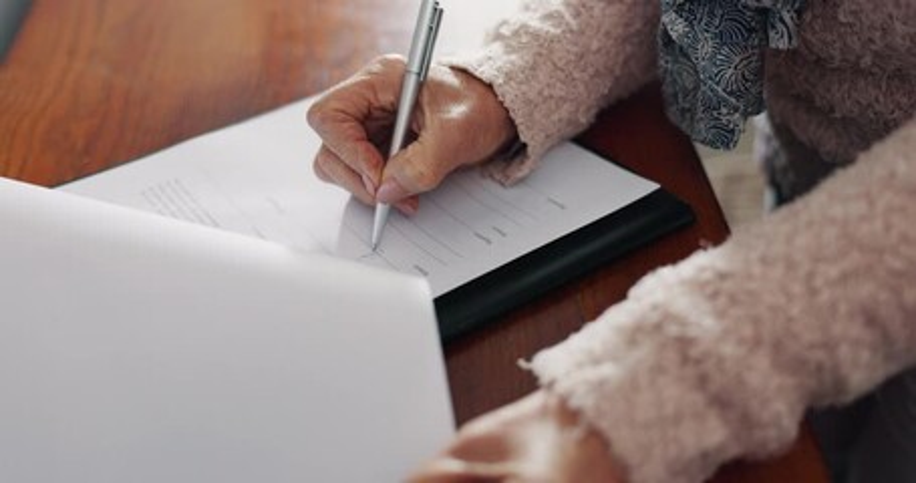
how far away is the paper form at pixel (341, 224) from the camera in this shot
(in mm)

Close to 699 mm.

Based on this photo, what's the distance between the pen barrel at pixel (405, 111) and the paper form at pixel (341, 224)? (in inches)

approx 2.5 in

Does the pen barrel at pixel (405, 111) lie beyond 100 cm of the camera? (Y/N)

N

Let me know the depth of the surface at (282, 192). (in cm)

Maybe 72.4 cm.

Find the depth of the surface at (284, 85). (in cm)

Looks like 80.8 cm.

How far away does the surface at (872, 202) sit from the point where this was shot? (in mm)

564 mm or so.

